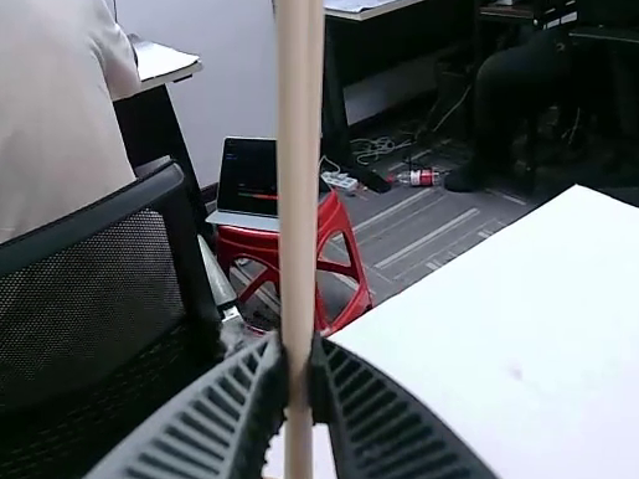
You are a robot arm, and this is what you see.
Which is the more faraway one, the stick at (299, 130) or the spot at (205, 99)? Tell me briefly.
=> The spot at (205, 99), by depth.
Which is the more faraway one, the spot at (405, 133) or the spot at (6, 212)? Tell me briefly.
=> The spot at (405, 133), by depth.
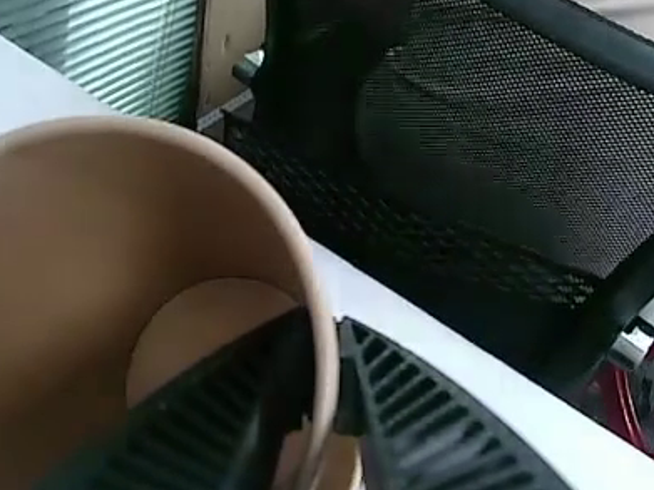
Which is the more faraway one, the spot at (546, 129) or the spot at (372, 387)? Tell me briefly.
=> The spot at (546, 129), by depth.
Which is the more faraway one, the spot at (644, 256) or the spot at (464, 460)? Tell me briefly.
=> The spot at (644, 256), by depth.
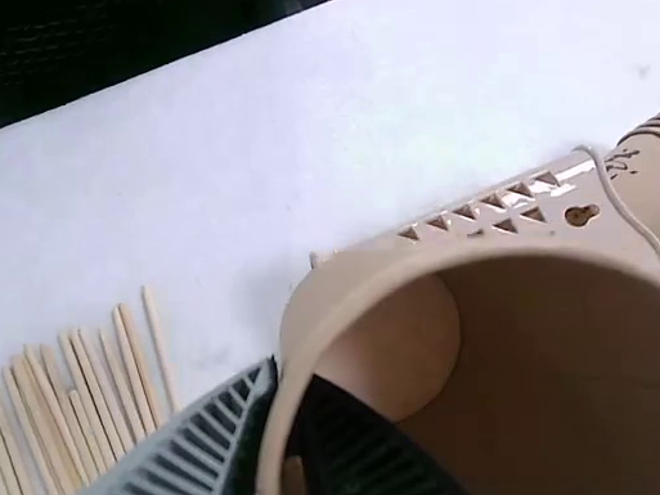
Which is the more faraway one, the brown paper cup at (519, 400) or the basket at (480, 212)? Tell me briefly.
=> The basket, by depth.
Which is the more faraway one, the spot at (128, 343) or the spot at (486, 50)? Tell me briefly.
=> The spot at (486, 50), by depth.
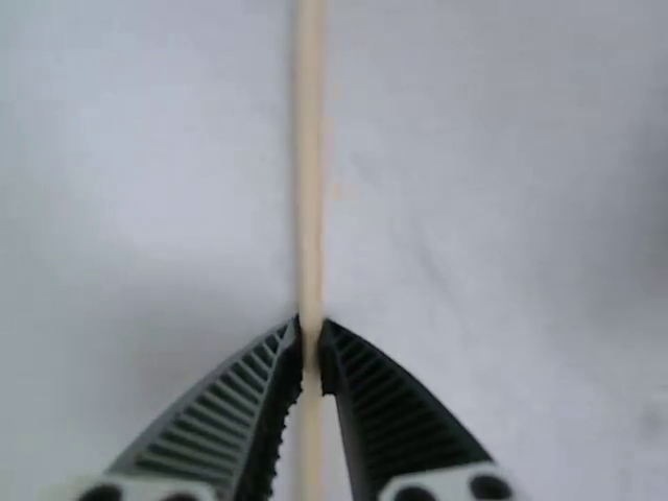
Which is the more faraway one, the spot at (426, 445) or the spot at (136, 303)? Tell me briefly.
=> The spot at (136, 303), by depth.
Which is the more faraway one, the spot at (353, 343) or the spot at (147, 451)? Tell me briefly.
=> The spot at (353, 343), by depth.
